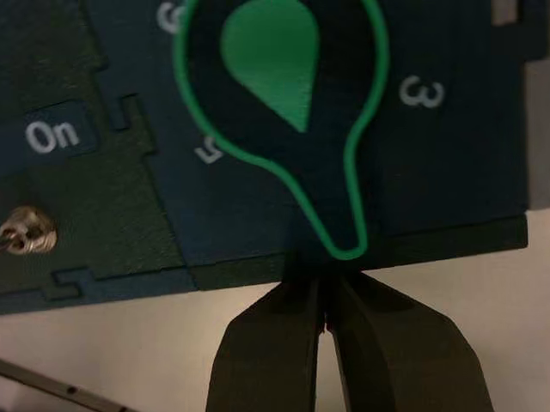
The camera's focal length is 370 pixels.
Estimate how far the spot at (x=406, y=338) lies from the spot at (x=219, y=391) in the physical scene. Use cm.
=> Roughly 3.8 cm.
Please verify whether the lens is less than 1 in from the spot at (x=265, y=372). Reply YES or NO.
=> NO.
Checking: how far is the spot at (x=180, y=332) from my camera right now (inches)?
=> Roughly 9.7 in.
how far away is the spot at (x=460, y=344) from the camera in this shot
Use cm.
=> Roughly 7.1 cm.
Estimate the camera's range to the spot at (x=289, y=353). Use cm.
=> Roughly 7.2 cm.
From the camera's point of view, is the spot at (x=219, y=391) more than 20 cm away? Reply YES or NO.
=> NO.
